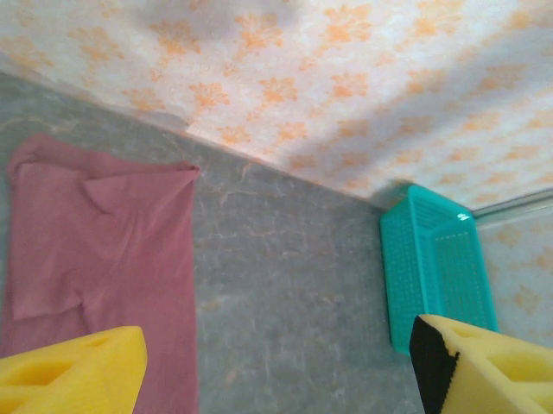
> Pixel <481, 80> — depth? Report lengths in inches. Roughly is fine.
17 in
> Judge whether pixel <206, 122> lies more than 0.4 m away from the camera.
yes
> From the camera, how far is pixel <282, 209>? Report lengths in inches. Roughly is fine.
24 in
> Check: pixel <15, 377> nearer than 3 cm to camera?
no
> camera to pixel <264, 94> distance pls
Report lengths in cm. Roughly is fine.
46 cm
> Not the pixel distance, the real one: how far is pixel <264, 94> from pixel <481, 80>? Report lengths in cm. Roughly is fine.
28 cm
